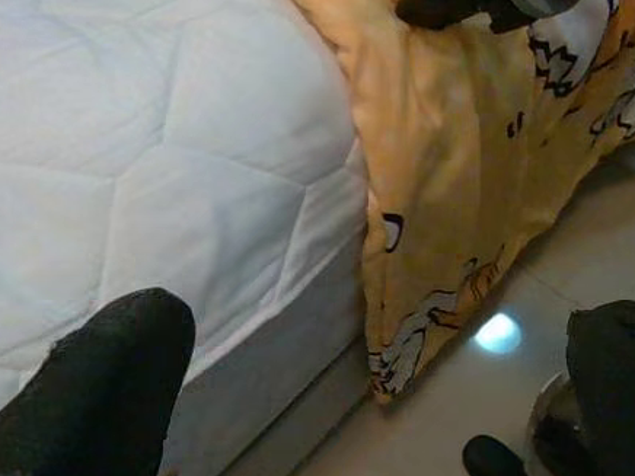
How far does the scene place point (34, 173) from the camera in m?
0.328

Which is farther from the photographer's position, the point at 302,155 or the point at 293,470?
the point at 293,470

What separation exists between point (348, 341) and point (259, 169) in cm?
25.8

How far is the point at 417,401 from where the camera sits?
33.20 inches

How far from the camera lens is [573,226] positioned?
978 mm

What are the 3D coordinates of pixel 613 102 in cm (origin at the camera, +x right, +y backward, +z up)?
(38.2, -77.6, 17.4)

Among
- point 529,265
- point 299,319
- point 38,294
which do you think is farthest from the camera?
point 529,265

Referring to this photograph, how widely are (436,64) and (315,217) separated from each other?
12.6 cm

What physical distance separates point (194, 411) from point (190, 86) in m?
0.209

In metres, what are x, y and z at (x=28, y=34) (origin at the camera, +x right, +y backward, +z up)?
(-0.176, -0.377, 0.124)

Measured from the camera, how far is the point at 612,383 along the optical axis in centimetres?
8.5

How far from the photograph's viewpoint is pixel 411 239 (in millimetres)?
444

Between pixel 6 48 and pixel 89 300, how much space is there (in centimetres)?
17.2

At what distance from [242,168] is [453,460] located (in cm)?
61.0

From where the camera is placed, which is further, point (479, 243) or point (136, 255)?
point (479, 243)

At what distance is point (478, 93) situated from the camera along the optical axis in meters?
0.435

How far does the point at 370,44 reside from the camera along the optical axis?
0.371 m

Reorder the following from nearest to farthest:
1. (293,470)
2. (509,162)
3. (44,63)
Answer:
1. (44,63)
2. (509,162)
3. (293,470)

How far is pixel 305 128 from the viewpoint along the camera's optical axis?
37.4 centimetres

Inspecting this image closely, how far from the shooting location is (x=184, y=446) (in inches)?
16.53

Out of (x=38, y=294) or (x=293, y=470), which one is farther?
(x=293, y=470)

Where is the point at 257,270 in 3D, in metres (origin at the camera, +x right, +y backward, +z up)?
(-0.036, -0.366, -0.020)
